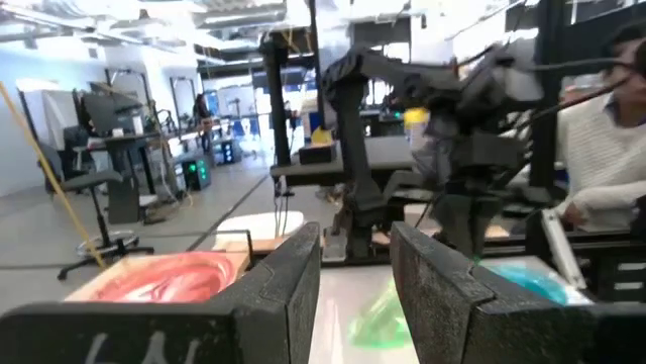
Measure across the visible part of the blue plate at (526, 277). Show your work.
Real size: about 12.4 cm
Opposite edges: (501, 265), (566, 296)
Apparent size = sqrt((566 - 501)^2 + (296 - 265)^2) = 72 px
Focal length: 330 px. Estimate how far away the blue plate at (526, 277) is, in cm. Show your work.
Distance = focal length * real size / apparent size = 330 * 12.4 / 72 = 56.8 cm
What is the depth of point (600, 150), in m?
1.088
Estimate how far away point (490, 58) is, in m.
0.361
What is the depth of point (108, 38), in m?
4.857
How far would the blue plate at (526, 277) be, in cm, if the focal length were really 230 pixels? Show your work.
Distance = focal length * real size / apparent size = 230 * 12.4 / 72 = 39.6 cm
